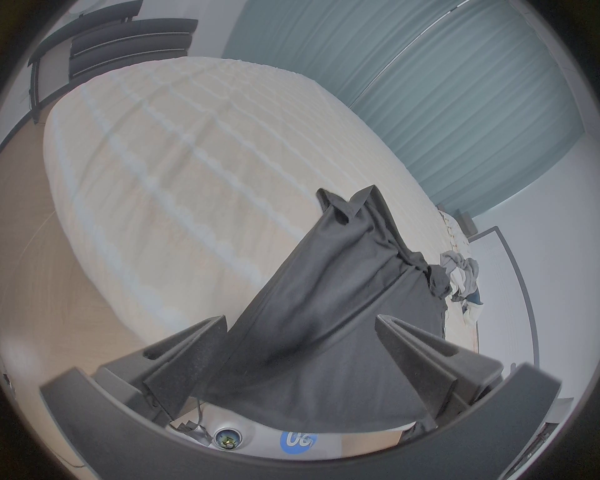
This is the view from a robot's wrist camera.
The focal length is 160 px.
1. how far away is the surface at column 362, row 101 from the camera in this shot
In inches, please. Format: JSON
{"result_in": 43.2}
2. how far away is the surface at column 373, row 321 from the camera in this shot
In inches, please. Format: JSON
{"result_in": 7.9}
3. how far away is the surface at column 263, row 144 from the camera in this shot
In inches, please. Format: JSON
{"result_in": 9.6}
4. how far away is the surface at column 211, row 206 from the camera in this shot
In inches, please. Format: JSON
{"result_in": 6.3}
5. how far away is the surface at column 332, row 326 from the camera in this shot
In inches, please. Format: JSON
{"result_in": 6.5}
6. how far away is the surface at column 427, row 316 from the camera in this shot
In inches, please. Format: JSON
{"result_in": 12.1}
